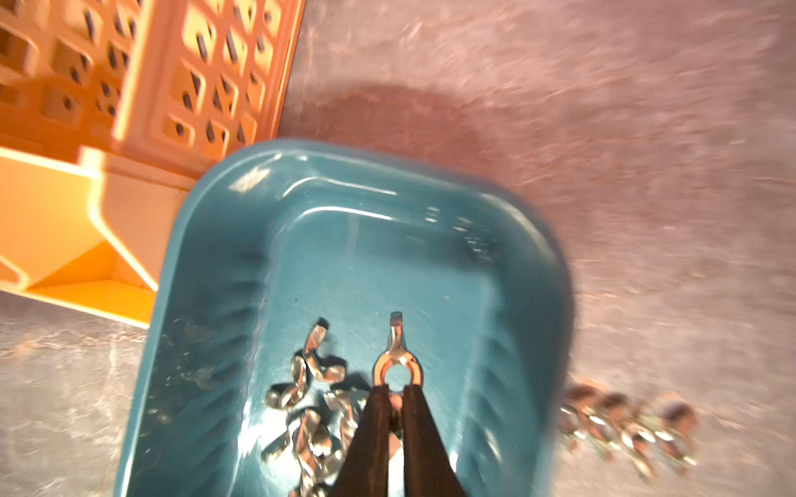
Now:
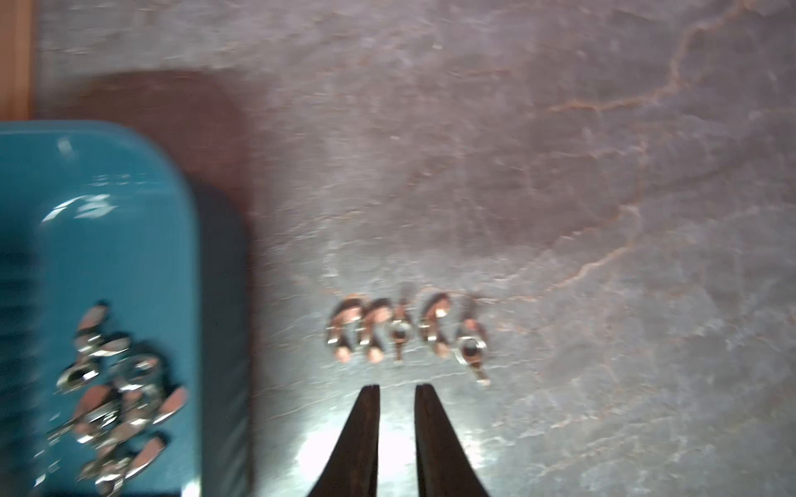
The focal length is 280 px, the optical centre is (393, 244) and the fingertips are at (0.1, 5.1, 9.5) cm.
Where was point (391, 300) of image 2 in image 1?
[629, 397]
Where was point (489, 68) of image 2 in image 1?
[790, 180]
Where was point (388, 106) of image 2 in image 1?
[668, 192]
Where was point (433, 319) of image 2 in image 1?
[678, 433]
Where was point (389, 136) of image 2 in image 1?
[663, 225]
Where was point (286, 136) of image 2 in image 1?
[550, 196]
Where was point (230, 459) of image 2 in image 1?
out of view
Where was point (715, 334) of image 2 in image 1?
out of view
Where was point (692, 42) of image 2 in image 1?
out of view
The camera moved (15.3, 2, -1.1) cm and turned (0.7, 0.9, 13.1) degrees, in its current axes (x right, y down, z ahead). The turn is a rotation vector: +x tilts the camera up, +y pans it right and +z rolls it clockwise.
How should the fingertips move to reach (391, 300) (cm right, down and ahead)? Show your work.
In image 1: (629, 397)
Lens distortion: small
Without the rotation = (629, 397) rotated by (-0.7, -0.9, -13.1) degrees = (651, 343)
Shift in x = 651 - 391 = 260 px
Pixels from centre = 651 - 393 = 258 px
Depth = (focal length * move right - pixels from centre * move ahead) / shift = (280 * 15.3 - 258 * (-1.1)) / 260 = (4284 - (-283.8)) / 260 = 4567.8 / 260 = 17.6 cm
Right of the camera ~ -0.1 cm
Down from the camera ~ 3.2 cm
Offset = (right, down, depth) - fingertips = (-0.1, 3.2, 17.6) - (0.1, 5.1, 9.5) = (-0.2, -1.9, 8.1) cm
Would closing now pinch that exact spot? no
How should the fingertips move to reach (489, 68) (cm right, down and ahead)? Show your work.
In image 1: (790, 180)
Lens distortion: small
Without the rotation = (790, 180) rotated by (-0.7, -0.9, -13.1) degrees = (752, 99)
Shift in x = 752 - 489 = 263 px
Pixels from centre = 752 - 393 = 359 px
Depth = (focal length * move right - pixels from centre * move ahead) / shift = (280 * 15.3 - 359 * (-1.1)) / 263 = (4284 - (-394.9)) / 263 = 4678.9 / 263 = 17.8 cm
Right of the camera ~ 6.1 cm
Down from the camera ~ -10.5 cm
Offset = (right, down, depth) - fingertips = (6.1, -10.5, 17.8) - (0.1, 5.1, 9.5) = (6.0, -15.6, 8.3) cm
Would closing now pinch that exact spot? no
